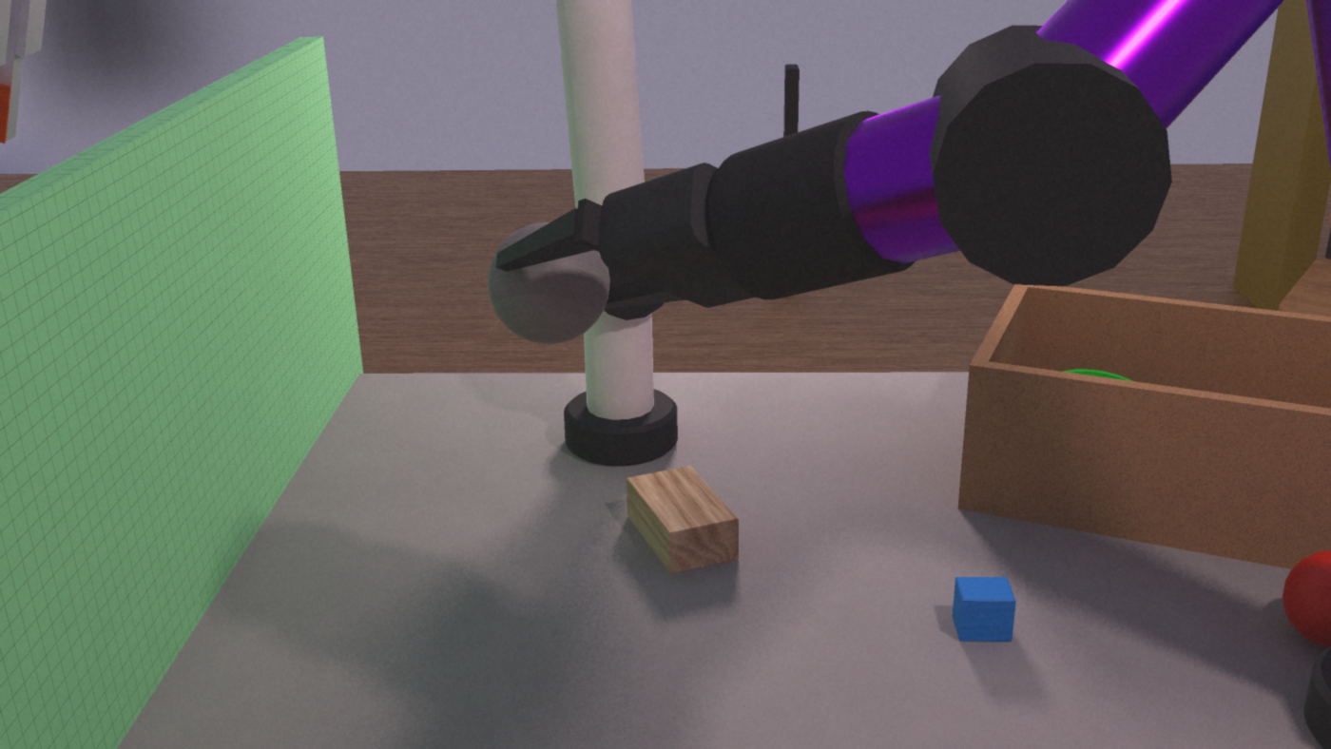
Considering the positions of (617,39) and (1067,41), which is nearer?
(1067,41)

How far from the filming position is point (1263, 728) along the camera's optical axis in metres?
0.75

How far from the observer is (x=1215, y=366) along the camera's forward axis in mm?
1063

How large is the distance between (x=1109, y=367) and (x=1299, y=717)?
15.66 inches

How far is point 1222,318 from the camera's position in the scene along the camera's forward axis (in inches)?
41.23

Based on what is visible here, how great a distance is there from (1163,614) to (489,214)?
169.76 inches

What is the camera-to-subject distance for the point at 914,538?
95.6cm

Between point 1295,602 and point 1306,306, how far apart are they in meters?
2.02

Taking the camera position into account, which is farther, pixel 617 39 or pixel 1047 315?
pixel 1047 315

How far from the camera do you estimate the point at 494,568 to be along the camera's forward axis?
92.7 cm

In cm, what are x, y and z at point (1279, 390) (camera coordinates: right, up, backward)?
(49.8, -1.3, -105.0)

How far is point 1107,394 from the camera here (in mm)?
915

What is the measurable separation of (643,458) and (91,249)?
18.87 inches

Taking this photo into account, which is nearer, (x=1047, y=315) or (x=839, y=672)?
(x=839, y=672)

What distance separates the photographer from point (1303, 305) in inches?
102.57

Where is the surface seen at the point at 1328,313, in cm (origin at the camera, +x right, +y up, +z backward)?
(131.3, 12.1, -256.4)

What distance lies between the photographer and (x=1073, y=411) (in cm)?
92.9

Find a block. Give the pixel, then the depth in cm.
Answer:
[683, 519], 92.0 cm
